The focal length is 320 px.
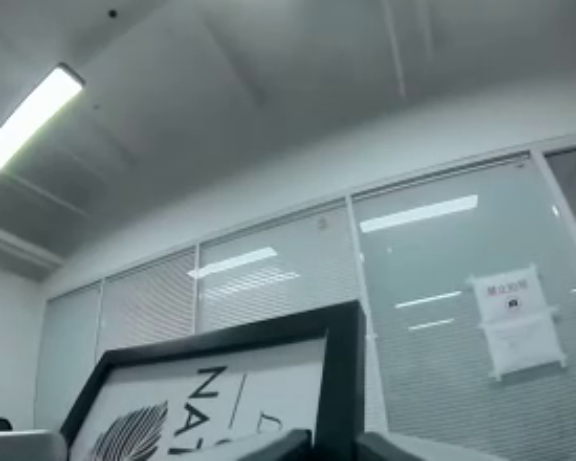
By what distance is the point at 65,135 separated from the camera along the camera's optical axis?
2.672m

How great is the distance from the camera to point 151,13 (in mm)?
1930

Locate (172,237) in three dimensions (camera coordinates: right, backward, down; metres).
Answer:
(-0.872, -2.371, 0.044)

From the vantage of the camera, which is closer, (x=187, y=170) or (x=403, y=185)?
(x=403, y=185)

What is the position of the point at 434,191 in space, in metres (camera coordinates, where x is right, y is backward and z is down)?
(0.792, -1.625, -0.227)

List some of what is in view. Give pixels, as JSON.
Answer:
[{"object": "glass wall", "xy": [436, 357]}]

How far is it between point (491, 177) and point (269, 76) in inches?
69.91

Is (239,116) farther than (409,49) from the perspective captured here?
Yes

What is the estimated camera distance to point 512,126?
1.603m

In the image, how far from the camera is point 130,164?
3.026 metres

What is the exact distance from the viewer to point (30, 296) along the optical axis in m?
2.918

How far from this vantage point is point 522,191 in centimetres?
140.9

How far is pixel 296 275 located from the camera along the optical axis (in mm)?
1758

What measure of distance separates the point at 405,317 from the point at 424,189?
28.47 inches

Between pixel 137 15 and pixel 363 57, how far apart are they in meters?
1.617

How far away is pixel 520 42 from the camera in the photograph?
182.2 cm

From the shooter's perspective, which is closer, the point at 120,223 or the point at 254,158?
the point at 254,158

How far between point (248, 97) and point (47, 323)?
2.903 meters
